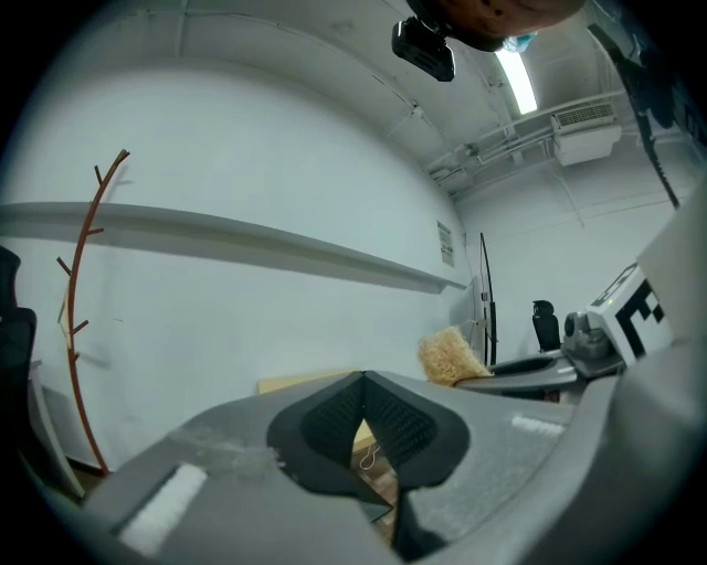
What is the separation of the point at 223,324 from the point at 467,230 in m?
2.619

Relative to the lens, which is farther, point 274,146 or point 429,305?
point 429,305

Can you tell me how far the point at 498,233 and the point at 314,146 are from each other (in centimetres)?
211.3

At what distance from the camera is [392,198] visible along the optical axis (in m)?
1.124

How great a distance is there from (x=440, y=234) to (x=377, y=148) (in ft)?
3.214

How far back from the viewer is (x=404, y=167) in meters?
1.346

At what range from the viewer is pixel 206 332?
1.794 feet

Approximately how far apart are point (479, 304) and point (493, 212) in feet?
3.814

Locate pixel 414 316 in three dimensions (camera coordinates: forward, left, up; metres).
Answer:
(1.311, -0.485, -0.253)

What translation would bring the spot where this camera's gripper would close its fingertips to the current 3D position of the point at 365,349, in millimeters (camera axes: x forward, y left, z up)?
(886, -51, -344)

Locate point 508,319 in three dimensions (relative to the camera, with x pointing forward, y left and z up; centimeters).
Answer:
(143.8, -168.5, -37.6)

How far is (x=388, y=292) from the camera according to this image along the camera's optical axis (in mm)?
1169

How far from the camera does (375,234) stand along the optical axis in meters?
0.963

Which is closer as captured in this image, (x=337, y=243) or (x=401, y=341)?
(x=337, y=243)

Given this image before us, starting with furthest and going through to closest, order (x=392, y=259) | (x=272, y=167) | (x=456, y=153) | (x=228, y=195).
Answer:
(x=456, y=153)
(x=392, y=259)
(x=272, y=167)
(x=228, y=195)

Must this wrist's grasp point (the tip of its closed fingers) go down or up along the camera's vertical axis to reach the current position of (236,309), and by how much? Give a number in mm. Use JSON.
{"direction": "down", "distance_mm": 52}

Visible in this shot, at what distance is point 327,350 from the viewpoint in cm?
85.8

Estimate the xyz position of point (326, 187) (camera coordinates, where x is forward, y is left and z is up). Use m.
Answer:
(0.794, 0.153, 0.517)

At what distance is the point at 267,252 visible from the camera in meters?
0.733

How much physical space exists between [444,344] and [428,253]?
1.320m

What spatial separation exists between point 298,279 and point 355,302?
1.195 feet

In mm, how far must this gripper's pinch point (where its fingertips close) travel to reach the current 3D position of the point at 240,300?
743

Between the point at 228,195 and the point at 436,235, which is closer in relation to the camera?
the point at 228,195

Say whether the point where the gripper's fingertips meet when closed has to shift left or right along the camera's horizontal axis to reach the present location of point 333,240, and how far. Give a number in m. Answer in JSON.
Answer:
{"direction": "left", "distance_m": 0.117}

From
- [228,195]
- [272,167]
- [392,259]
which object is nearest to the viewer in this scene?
[228,195]

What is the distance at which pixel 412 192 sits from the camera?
1.331 meters

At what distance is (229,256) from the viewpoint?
62.8 cm
